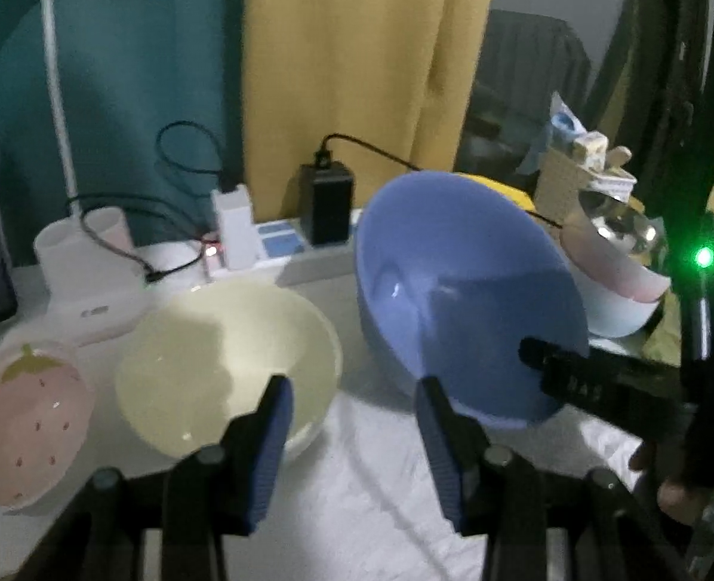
How much distance separates the camera from the spot at (367, 443) (metres)?
Answer: 0.210
depth from camera for the spot at (230, 504)
(Unit: metres)
Answer: 0.065
Say how much deeper the spot at (304, 44) sits than the spot at (242, 516). (Unit: metres)
Answer: 0.178
Farther one, the spot at (83, 448) or the spot at (286, 169)?
Answer: spot at (286, 169)
how far away is the spot at (484, 361) from the camera in this shot
(Unit: metres)
Answer: 0.240
Report the point-to-point distance between the spot at (367, 443) and the spot at (242, 516). (Unit: metres)
Answer: 0.157
